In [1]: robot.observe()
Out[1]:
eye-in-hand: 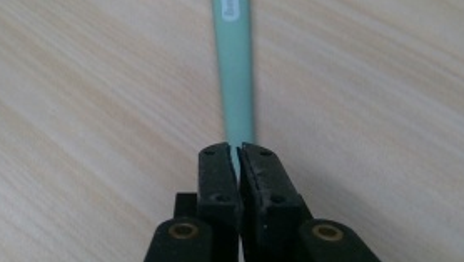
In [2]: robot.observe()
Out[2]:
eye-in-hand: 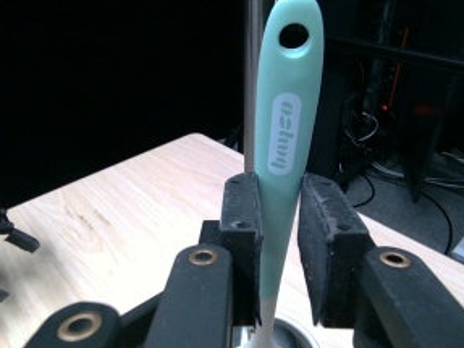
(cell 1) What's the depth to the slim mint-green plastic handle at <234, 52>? 15.0 cm.
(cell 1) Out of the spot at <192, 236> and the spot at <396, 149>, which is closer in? The spot at <192, 236>.
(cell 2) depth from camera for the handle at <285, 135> 9.3 cm.
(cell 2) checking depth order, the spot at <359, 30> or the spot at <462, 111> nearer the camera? The spot at <359, 30>.
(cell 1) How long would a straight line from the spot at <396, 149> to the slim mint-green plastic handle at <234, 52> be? 7.3 cm.
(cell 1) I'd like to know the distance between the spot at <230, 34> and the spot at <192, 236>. 10.3 cm.
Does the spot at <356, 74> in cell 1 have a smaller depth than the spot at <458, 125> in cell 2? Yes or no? Yes.
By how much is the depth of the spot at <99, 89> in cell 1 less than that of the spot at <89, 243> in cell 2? 39.2 cm.
